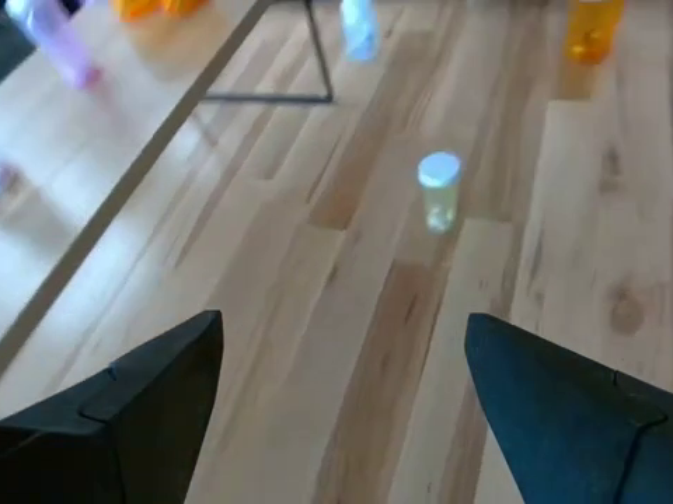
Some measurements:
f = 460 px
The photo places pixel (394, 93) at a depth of 46.6 cm.
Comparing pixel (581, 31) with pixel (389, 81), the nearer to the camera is pixel (581, 31).
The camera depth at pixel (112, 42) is 34.3 cm.
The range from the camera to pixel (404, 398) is 28.8 cm.
